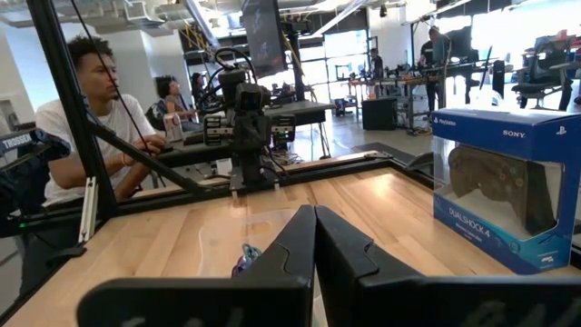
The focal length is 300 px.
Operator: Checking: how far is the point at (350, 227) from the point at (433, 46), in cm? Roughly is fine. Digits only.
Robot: 446
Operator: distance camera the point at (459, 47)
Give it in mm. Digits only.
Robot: 3657
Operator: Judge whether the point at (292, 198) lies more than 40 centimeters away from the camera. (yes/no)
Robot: Yes.
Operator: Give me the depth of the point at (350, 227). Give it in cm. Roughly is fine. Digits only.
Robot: 8
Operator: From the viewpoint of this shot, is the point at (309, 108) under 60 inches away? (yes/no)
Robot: Yes.
